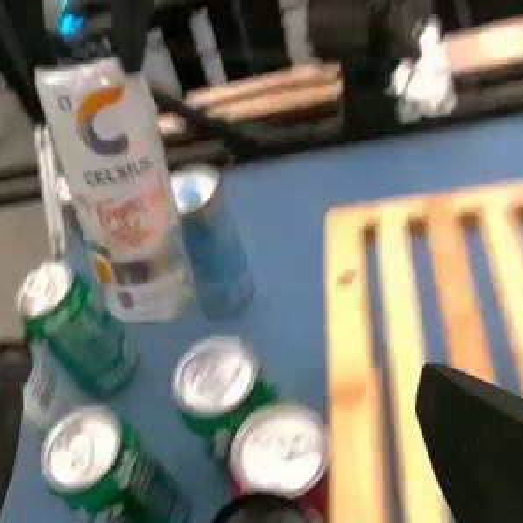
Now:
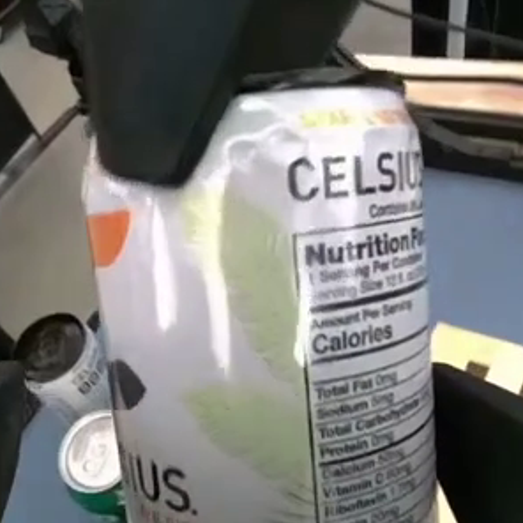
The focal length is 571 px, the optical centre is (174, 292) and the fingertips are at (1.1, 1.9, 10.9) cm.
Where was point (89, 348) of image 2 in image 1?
[39, 361]
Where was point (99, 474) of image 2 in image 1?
[90, 464]
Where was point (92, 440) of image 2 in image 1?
[72, 440]
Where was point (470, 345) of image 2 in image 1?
[359, 213]
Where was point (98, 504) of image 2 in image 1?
[95, 498]
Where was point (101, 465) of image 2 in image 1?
[88, 456]
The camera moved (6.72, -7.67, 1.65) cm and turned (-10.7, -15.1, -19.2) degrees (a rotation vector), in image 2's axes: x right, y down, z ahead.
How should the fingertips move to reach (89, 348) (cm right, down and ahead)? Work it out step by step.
In image 1: (39, 361)
Lens distortion: small
Without the rotation = (39, 361) rotated by (10.7, 15.1, 19.2) degrees = (193, 233)
Shift in y = 233 - 348 = -115 px
Pixels from centre = 233 - 292 = -59 px
Depth = (focal length × move down - pixels from centre × move ahead) / shift = (571 × (-7.67) - (-59) × 1.65) / (-115) = (-4379.57 - (-97.35)) / (-115) = -4282.22 / (-115) = 37.2 cm
Right of the camera = (x - centre x) × depth / focal length = (89 - 174) × 37.2 / 571 = -5.5 cm
Down from the camera = (y - centre y) × depth / focal length = (348 - 292) × 37.2 / 571 = 3.6 cm
Offset = (right, down, depth) - fingertips = (-5.5, 3.6, 37.2) - (1.1, 1.9, 10.9) = (-6.6, 1.7, 26.3) cm
Between the fingers? no
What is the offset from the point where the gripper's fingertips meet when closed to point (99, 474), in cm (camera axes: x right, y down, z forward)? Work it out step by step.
In image 1: (90, 464)
Lens distortion: small
Without the rotation = (90, 464) rotated by (10.7, 15.1, 19.2) degrees = (207, 342)
Shift in y = 342 - 474 = -132 px
Pixels from centre = 342 - 292 = 50 px
Depth = (focal length × move down - pixels from centre × move ahead) / shift = (571 × (-7.67) - 50 × 1.65) / (-132) = (-4379.57 - 82.5) / (-132) = -4462.07 / (-132) = 33.8 cm
Right of the camera = (x - centre x) × depth / focal length = (99 - 174) × 33.8 / 571 = -4.4 cm
Down from the camera = (y - centre y) × depth / focal length = (474 - 292) × 33.8 / 571 = 10.8 cm
Offset = (right, down, depth) - fingertips = (-4.4, 10.8, 33.8) - (1.1, 1.9, 10.9) = (-5.5, 8.9, 22.9) cm
Between the fingers? no
